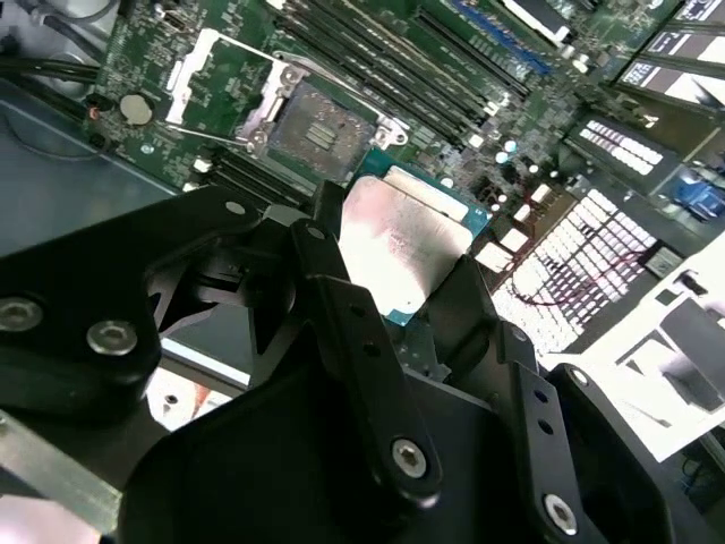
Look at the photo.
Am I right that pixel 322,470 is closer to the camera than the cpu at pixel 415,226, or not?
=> yes
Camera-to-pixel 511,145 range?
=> 12.0 inches
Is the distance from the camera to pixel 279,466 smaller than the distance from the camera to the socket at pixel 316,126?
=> yes
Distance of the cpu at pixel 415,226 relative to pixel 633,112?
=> 6.8 inches
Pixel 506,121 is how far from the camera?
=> 12.0 inches
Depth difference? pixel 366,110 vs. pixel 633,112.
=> 2.5 inches
